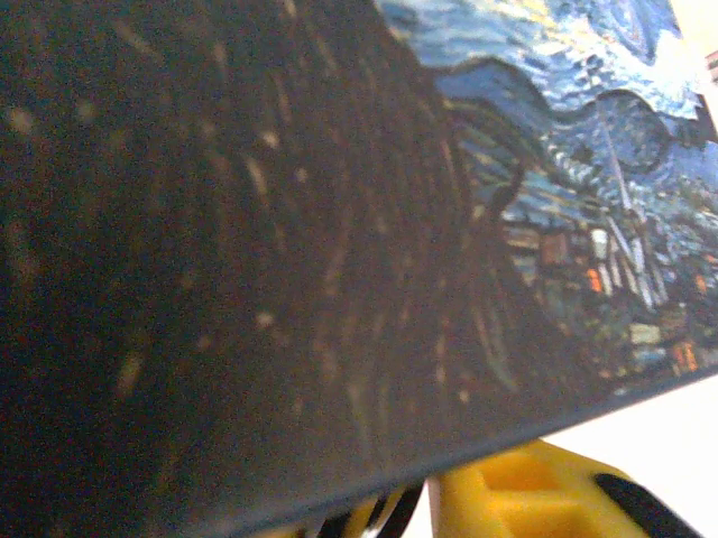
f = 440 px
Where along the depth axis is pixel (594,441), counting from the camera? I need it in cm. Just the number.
17.8
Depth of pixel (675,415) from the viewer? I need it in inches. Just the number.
9.0
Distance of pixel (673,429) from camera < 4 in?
No
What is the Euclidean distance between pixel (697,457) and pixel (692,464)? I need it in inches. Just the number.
0.3
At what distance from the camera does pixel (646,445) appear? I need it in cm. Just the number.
20.2
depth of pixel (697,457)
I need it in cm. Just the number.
23.0
